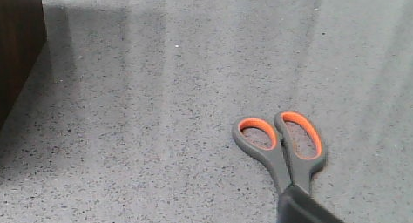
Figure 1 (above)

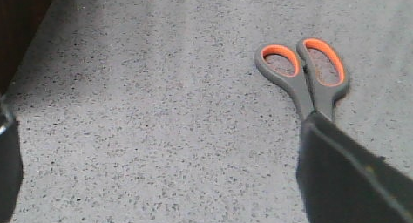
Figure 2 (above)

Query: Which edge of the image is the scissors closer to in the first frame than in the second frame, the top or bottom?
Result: Bottom.
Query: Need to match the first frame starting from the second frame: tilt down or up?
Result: Up.
